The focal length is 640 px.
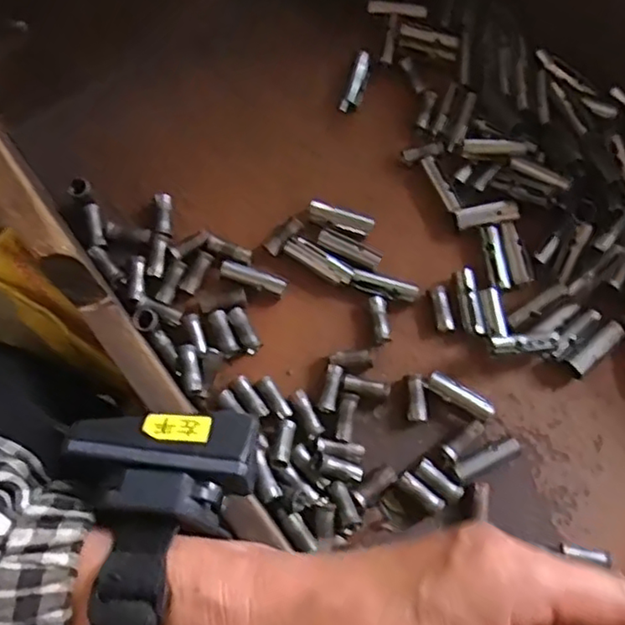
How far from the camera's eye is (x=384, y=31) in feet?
1.32

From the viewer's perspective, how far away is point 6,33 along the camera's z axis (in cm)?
31.9

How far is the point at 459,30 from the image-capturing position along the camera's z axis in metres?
0.40

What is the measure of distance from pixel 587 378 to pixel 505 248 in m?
0.09

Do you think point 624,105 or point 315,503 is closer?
point 315,503

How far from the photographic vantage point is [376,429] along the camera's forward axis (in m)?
0.35

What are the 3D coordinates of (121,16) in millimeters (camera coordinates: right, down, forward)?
(-106, -164, 356)

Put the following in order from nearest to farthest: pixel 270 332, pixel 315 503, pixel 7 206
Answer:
pixel 7 206 < pixel 315 503 < pixel 270 332

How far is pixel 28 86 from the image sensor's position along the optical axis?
1.155ft

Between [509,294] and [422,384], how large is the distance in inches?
2.81

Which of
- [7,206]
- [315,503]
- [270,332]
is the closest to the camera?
[7,206]

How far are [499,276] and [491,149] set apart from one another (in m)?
0.07

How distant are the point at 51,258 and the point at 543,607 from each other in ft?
0.76

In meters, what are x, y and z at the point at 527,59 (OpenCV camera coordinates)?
(0.130, -0.153, 0.391)

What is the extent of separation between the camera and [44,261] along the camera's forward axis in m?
0.28

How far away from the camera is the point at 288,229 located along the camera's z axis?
366 millimetres

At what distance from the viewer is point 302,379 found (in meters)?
0.35

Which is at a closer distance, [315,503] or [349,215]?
[315,503]

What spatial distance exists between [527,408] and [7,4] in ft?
1.09

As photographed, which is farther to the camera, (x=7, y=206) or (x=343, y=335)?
(x=343, y=335)

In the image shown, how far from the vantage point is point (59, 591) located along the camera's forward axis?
212 millimetres

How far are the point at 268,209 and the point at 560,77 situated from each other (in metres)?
0.19

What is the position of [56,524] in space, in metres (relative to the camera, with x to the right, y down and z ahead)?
(-0.091, 0.075, 0.228)
